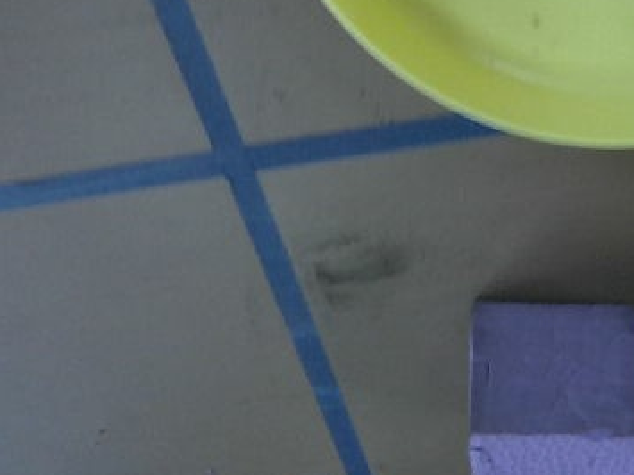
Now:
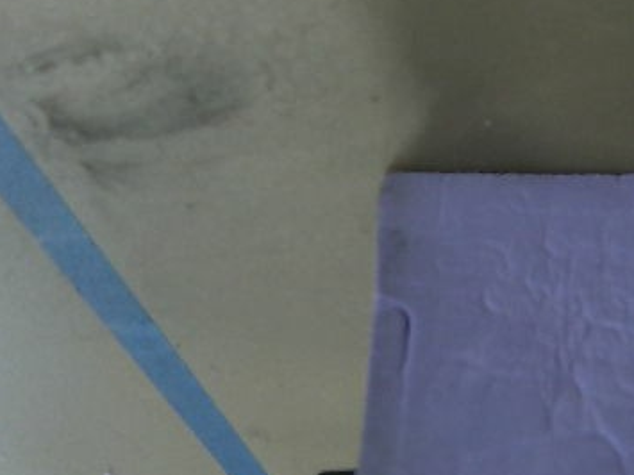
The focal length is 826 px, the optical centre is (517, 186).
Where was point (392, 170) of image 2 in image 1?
[477, 300]
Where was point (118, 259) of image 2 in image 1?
[329, 348]
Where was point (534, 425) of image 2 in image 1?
[547, 408]
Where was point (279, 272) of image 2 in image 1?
[411, 357]
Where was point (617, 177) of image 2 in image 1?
[590, 305]
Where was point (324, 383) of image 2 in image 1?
[425, 431]
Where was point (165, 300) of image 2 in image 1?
[347, 373]
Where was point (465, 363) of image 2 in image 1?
[515, 384]
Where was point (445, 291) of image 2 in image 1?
[505, 356]
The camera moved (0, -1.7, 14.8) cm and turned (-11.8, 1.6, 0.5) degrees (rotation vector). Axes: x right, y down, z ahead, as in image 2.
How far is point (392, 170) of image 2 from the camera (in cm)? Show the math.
In image 1: (477, 300)
Lens distortion: small
With the camera's turn undone = (477, 300) rotated by (11.8, -1.6, -0.5) degrees = (454, 130)
Shift in x = 454 − 392 = 62 px
Pixels from centre = 454 − 517 = -63 px
Depth = (focal length × move right − pixels from centre × move ahead) / shift = (826 × 0 − (-63) × 14.8) / 62 = (0 − (-932.4)) / 62 = 932.4 / 62 = 15.0 cm
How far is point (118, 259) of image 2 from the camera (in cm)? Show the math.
In image 1: (329, 348)
Lens distortion: small
With the camera's turn undone = (329, 348) rotated by (11.8, -1.6, -0.5) degrees = (309, 178)
Shift in x = 309 − 118 = 191 px
Pixels from centre = 309 − 517 = -208 px
Depth = (focal length × move right − pixels from centre × move ahead) / shift = (826 × 0 − (-208) × 14.8) / 191 = (0 − (-3078.4)) / 191 = 3078.4 / 191 = 16.1 cm
